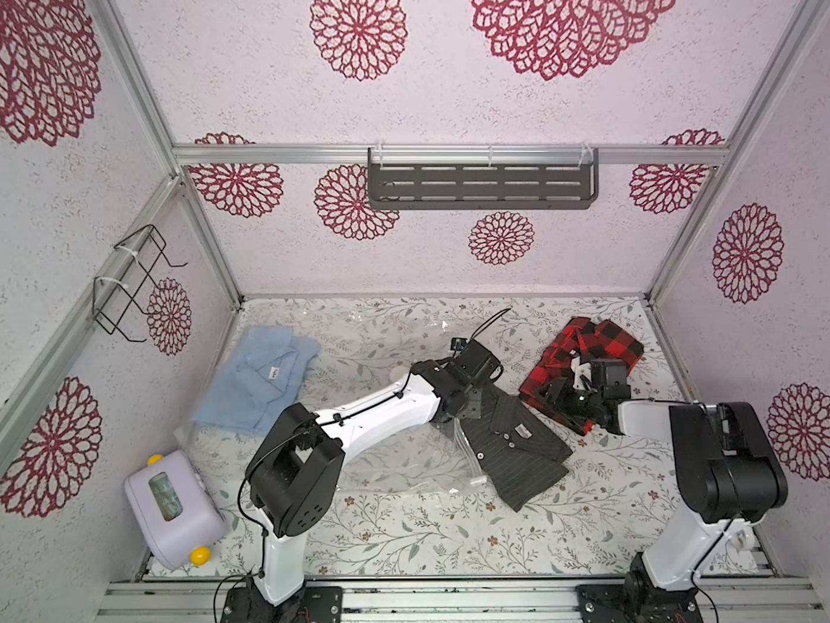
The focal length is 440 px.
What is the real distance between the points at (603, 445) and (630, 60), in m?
0.76
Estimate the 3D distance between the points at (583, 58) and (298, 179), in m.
0.63
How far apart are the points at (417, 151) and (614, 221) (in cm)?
53.0
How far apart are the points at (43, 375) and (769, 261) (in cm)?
125.6
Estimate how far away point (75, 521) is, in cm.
71.3
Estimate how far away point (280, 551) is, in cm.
55.8
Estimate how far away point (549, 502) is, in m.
0.88
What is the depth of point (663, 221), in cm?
110.5
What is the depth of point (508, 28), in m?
0.79
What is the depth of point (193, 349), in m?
1.06
